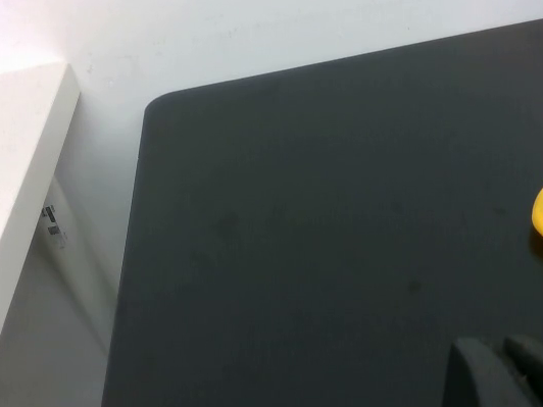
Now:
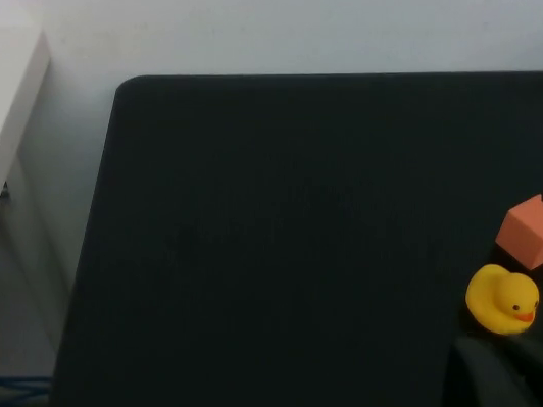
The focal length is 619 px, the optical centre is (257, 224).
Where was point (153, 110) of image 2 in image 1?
[182, 118]
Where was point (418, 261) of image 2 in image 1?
[474, 198]
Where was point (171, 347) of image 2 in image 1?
[226, 316]
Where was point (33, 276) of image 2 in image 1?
[94, 318]
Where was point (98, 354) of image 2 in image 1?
[152, 334]
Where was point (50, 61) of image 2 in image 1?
[80, 95]
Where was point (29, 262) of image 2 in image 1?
[88, 302]
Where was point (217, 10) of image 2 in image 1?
[228, 11]
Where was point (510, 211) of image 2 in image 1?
out of view
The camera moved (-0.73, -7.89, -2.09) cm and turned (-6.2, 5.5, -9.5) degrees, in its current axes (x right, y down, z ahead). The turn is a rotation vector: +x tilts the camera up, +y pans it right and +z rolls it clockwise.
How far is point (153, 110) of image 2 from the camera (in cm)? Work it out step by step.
Match in image 1: (182, 118)
Lens distortion: small
Corrected for the turn = (182, 118) rotated by (6.2, -5.5, 9.5) degrees = (143, 29)
Disparity in y = 29 - 110 = -81 px
Pixels from centre = 29 - 224 = -195 px
Depth = (focal length × move down - pixels from centre × move ahead) / disparity = (619 × (-7.89) - (-195) × (-2.09)) / (-81) = (-4883.91 - 407.55) / (-81) = -5291.46 / (-81) = 65.3 cm
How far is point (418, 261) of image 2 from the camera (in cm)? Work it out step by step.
Match in image 1: (474, 198)
Lens distortion: small
Corrected for the turn = (474, 198) rotated by (6.2, -5.5, 9.5) degrees = (418, 163)
Disparity in y = 163 - 261 = -98 px
Pixels from centre = 163 - 224 = -61 px
Depth = (focal length × move down - pixels from centre × move ahead) / disparity = (619 × (-7.89) - (-61) × (-2.09)) / (-98) = (-4883.91 - 127.49) / (-98) = -5011.4 / (-98) = 51.1 cm
